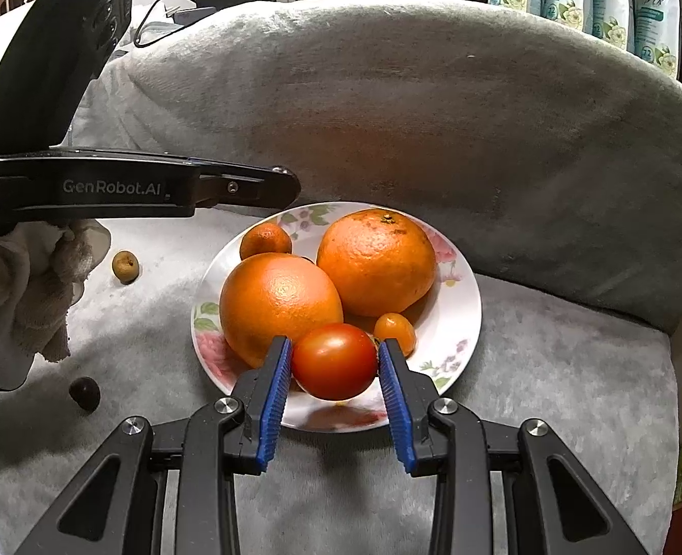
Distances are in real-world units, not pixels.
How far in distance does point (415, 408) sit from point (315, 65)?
7.84 inches

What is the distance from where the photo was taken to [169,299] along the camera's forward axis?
0.734ft

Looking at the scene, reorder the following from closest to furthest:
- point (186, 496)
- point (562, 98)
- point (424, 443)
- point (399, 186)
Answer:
point (186, 496) → point (424, 443) → point (562, 98) → point (399, 186)

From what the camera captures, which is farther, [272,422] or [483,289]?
[483,289]

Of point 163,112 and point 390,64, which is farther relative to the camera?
point 163,112

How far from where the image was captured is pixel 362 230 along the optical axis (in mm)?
176

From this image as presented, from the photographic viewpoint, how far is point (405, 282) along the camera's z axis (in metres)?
0.17

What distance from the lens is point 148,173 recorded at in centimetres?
7.7

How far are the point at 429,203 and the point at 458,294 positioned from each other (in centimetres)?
7.1

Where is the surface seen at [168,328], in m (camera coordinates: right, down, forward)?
(-0.126, 0.039, 0.204)

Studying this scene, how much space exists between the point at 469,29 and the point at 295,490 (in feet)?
0.86

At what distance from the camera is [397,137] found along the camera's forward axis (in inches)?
7.38

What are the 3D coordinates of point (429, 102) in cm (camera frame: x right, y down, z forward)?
(5.4, -10.5, 16.3)

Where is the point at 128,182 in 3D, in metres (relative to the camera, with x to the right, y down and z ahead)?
(-0.062, -0.027, 0.073)

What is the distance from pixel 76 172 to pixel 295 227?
186 millimetres

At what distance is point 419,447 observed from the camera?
65mm

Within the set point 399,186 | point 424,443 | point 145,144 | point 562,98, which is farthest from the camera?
point 145,144

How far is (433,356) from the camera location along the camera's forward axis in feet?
0.53

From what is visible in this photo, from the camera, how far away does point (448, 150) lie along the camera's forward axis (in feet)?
0.59

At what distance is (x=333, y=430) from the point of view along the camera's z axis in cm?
12.6

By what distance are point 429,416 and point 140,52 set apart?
38.9cm

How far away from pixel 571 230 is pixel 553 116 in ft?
0.26

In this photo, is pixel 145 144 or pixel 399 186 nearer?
pixel 399 186
